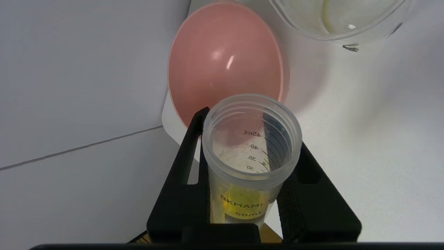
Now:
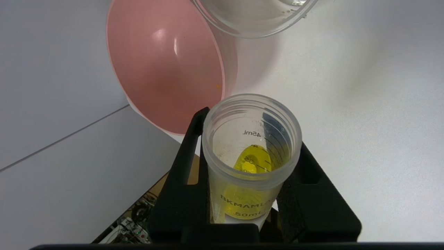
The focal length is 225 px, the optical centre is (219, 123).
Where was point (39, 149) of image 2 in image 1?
[72, 147]
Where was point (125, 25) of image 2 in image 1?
[189, 42]
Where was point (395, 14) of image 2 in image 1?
out of view
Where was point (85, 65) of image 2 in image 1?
[137, 77]
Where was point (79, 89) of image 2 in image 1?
[125, 98]
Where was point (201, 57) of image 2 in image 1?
[250, 82]
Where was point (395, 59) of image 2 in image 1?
out of view
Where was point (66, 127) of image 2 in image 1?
[103, 132]
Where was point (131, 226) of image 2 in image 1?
out of view
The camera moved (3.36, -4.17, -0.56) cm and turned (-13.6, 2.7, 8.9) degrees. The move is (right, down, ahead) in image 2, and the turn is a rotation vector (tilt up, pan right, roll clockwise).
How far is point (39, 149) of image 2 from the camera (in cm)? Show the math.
In image 1: (72, 147)
Lens distortion: small
Without the rotation = (72, 147) rotated by (13.6, -2.7, -8.9) degrees = (59, 117)
Parallax in y = 117 - 149 = -32 px
Pixels from centre = 117 - 123 = -6 px
Depth = (focal length * move down - pixels from centre * move ahead) / parallax = (225 * (-4.17) - (-6) * (-0.56)) / (-32) = (-938.25 - 3.36) / (-32) = -941.61 / (-32) = 29.4 cm
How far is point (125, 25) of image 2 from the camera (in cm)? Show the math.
In image 1: (189, 42)
Lens distortion: small
Without the rotation = (189, 42) rotated by (13.6, -2.7, -8.9) degrees = (155, -19)
Parallax in y = -19 - 25 = -44 px
Pixels from centre = -19 - 123 = -142 px
Depth = (focal length * move down - pixels from centre * move ahead) / parallax = (225 * (-4.17) - (-142) * (-0.56)) / (-44) = (-938.25 - 79.52) / (-44) = -1017.77 / (-44) = 23.1 cm
